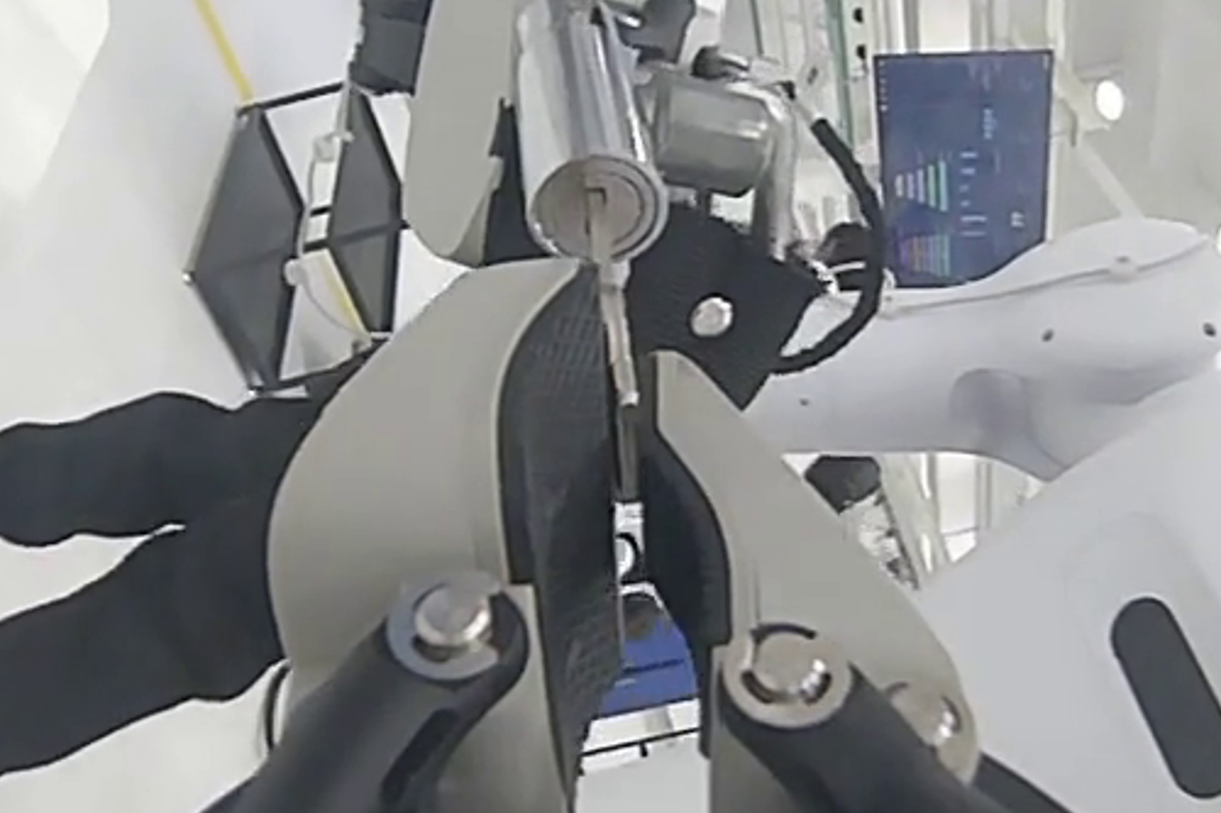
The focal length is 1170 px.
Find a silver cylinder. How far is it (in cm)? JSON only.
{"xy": [597, 196], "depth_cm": 15.7}
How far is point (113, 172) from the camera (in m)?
2.16
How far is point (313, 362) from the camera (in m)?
2.89
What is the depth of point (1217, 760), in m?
0.34
